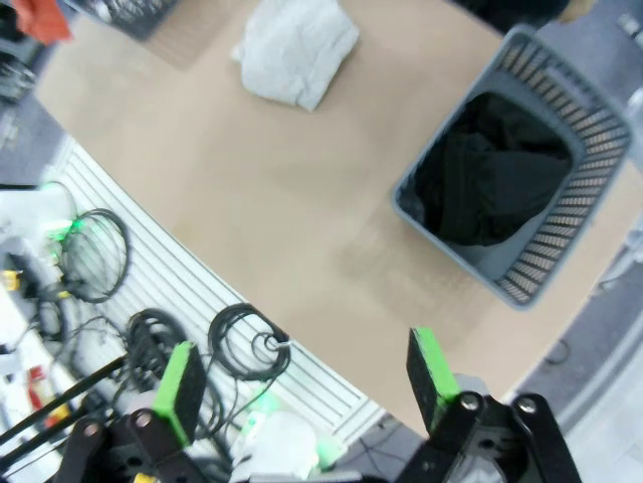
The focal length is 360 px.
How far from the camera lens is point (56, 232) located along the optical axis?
0.748m

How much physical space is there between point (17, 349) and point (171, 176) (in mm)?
834

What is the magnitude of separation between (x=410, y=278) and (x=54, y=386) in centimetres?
98.7

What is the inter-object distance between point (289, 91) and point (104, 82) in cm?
41.8

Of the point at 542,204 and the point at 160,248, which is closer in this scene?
the point at 542,204

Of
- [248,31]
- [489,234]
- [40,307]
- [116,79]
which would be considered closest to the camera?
[489,234]

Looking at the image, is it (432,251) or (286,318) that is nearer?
(432,251)

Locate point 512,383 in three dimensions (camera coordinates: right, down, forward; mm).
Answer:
(315, 219, 519)

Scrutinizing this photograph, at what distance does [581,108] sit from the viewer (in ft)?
1.304

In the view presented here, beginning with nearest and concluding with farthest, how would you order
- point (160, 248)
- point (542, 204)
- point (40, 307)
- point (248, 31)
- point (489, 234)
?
point (542, 204) → point (489, 234) → point (248, 31) → point (160, 248) → point (40, 307)

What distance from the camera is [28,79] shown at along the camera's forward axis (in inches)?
63.36

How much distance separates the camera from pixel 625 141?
0.351 metres

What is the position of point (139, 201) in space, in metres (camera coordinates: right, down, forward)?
(-0.331, -0.089, 0.602)

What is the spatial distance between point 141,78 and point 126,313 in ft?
1.779

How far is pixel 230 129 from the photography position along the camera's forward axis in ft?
1.835

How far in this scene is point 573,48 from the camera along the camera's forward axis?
1164 mm

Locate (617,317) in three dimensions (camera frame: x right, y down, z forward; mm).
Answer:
(1360, 306, 1268)

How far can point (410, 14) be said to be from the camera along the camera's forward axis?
0.489 m

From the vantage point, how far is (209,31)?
549 millimetres

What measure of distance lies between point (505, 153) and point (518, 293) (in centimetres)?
19.1

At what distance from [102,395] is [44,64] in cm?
213.0

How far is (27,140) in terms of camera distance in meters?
1.693
